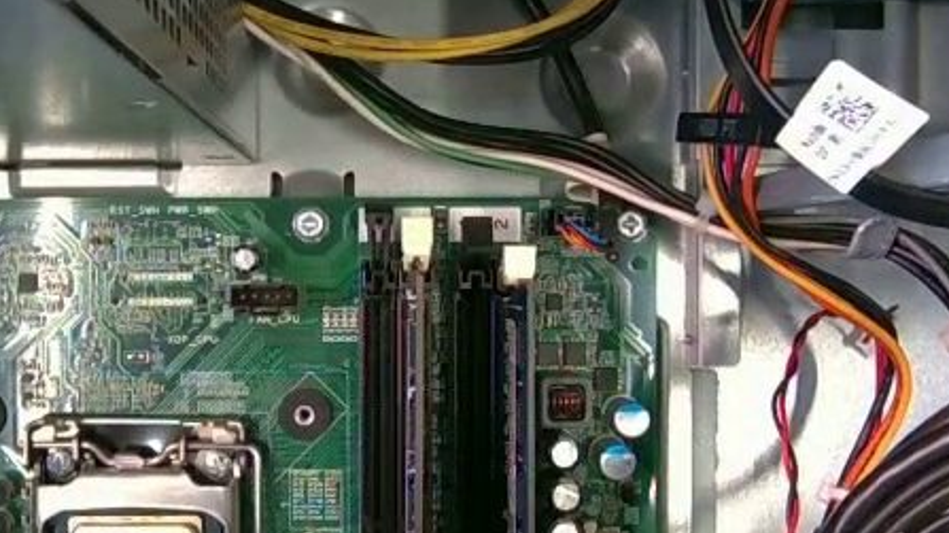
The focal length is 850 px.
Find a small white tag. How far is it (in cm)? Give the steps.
Position in the image: (848, 124)
Opposite edges: (805, 98), (889, 156)
Span in pixels = √((889 - 805)² + (156 - 98)²) = 102 px
Actual span ≈ 1.3 cm
Distance from the camera = focal length · actual span / span in pixels = 850 · 1.3 / 102 = 10.8 cm
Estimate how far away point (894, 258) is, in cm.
16.2
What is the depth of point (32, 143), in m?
0.17
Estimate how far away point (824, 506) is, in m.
0.20
